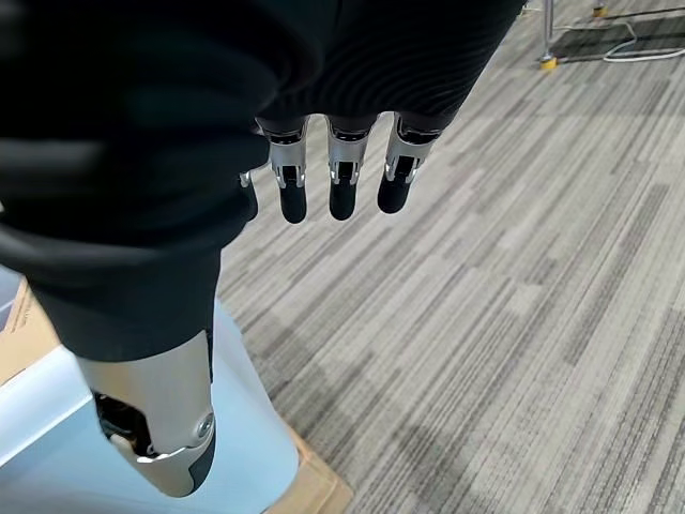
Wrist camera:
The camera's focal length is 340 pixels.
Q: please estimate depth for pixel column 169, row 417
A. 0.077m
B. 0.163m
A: A.
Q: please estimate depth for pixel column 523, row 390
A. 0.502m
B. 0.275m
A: A.
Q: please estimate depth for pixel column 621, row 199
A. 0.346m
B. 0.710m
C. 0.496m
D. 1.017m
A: B.
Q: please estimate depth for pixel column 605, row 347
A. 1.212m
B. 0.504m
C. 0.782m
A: B.
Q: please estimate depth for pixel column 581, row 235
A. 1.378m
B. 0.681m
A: B.
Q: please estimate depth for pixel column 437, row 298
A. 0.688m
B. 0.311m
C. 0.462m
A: A.
